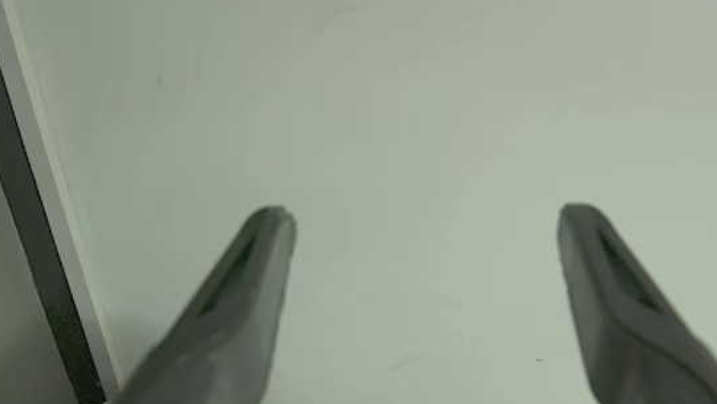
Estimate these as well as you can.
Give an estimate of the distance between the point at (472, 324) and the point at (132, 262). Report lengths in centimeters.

39.9 cm

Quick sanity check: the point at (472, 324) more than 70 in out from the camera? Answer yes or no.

no

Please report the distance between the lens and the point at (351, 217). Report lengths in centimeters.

69.1 cm

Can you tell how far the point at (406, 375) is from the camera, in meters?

0.802 m

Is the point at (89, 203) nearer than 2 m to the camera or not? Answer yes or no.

yes

